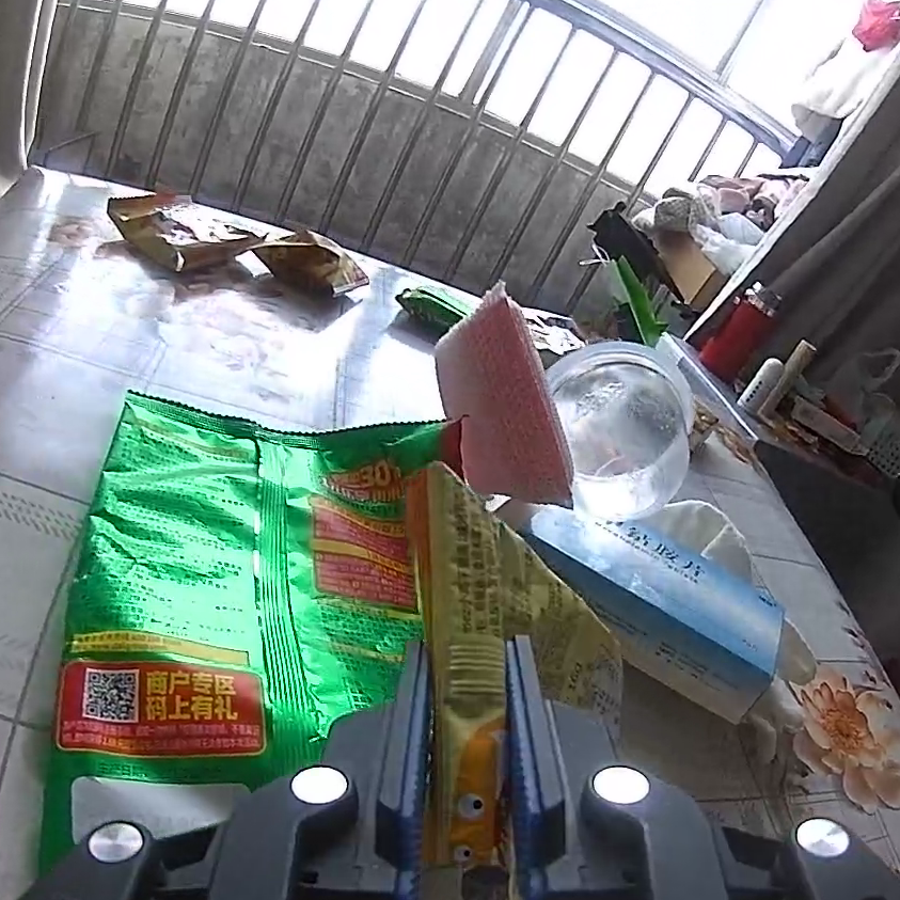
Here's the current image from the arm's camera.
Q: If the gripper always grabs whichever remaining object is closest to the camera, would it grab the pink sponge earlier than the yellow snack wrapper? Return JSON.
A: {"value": "no"}
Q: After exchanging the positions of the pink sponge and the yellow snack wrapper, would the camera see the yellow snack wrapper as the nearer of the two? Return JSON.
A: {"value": "no"}
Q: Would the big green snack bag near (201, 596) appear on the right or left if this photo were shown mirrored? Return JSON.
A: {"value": "right"}
